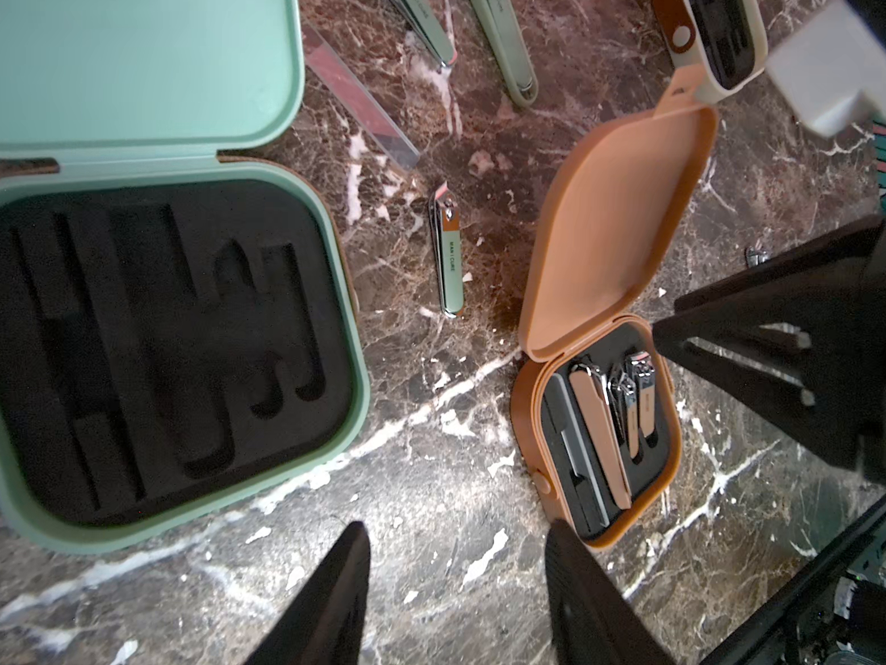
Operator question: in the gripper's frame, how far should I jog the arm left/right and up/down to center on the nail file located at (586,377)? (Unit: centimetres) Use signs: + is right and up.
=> 7.3, -3.2
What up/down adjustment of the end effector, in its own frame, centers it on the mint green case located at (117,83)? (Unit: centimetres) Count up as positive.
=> 9.6
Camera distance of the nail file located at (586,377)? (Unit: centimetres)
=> 21.1
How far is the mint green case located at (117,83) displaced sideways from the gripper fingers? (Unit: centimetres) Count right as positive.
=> -9.9
